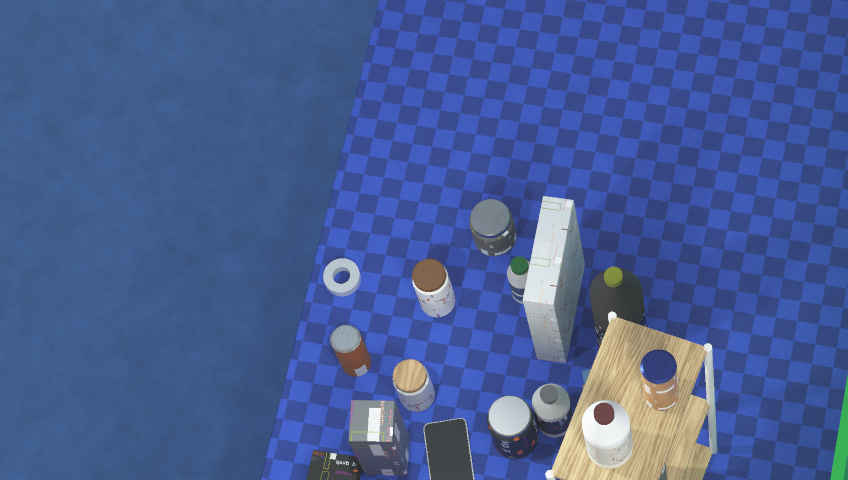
What depth would a depth sensor at the camera report for the can at pixel column 350, row 350?

4.23 metres

Depth-wise, how much farther is the jar at pixel column 492, row 227 than the spot at column 629, row 431?

0.72 metres

Which one's nearer, the spot at column 710, row 416 or the spot at column 228, row 242?

the spot at column 710, row 416

How far from the camera would you say the spot at column 640, row 373 is?

3.73 metres

how far between the jar at pixel column 492, row 227 and the can at pixel column 350, row 350

0.34 metres

What is the distance between the camera and the spot at column 160, row 237?

5.41 metres

How do the spot at column 707, row 456 and the spot at column 66, row 189 compare, which is closer to the camera?

the spot at column 707, row 456

